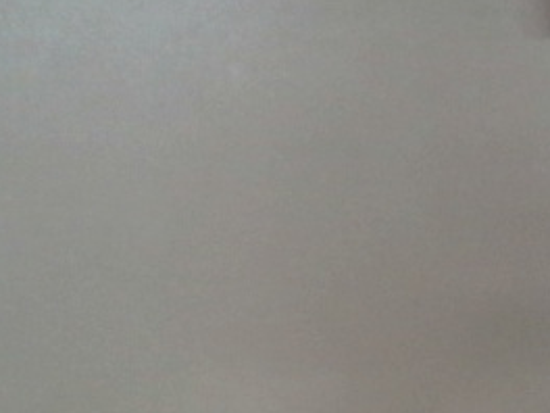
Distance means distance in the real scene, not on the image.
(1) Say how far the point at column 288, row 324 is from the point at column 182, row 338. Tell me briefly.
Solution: About 8.8 cm, straight-line.
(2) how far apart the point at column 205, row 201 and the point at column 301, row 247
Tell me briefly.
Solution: About 8.4 cm.
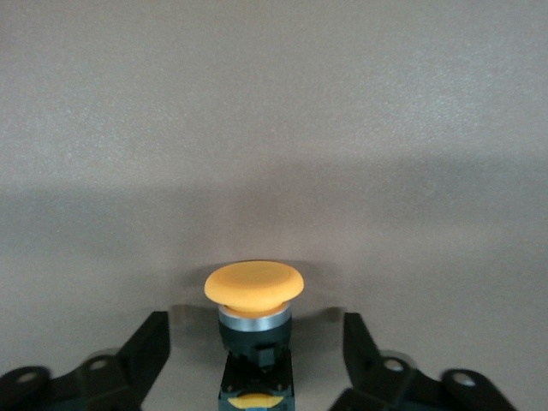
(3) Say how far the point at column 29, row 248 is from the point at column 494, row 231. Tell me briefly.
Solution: About 20.5 cm, straight-line.
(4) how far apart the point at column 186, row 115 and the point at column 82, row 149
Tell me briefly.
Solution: About 4.7 cm.
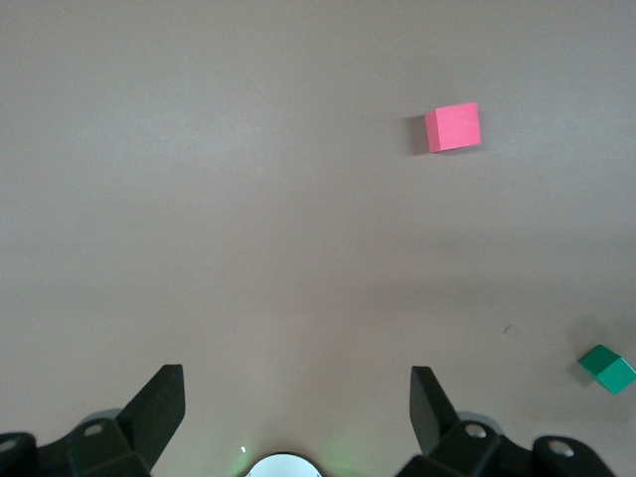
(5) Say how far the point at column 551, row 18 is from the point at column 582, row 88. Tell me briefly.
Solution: About 11.7 cm, straight-line.
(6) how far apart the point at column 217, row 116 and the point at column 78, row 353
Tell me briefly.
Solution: About 48.7 cm.
